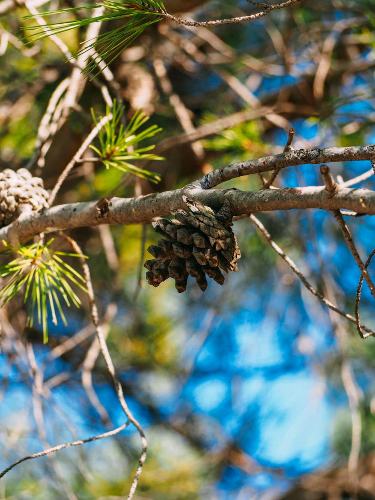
**Question:** Depth-wise, the pine cone @ (193,246) or the green pine needle cluster @ (126,143): which comes first? Answer in a sentence.
**Answer:** In the comparison between the pine cone @ (193,246) and the green pine needle cluster @ (126,143), the closer to the camera is the pine cone.

**Question:** Which sits closer to the camera, pixel (346,203) or pixel (15,230), in this frame? Answer in a sentence.
**Answer:** Pixel (346,203) and pixel (15,230) differ in depth, and the closer of them is pixel (346,203).

**Question:** Is pixel (233,195) in excess of 0.2 metres from the lens?
**Answer:** Yes.

**Question:** From where this photo was taken, how far away is pixel (225,200)? Answer in a sentence.
**Answer:** The distance between the lens and pixel (225,200) is 0.449 metres.

**Question:** Give me the direct distance from the pine cone @ (193,246) to pixel (225,200). Answer in a sentence.
**Answer:** A string stretched from the pine cone @ (193,246) to pixel (225,200) would measure 0.038 metres.

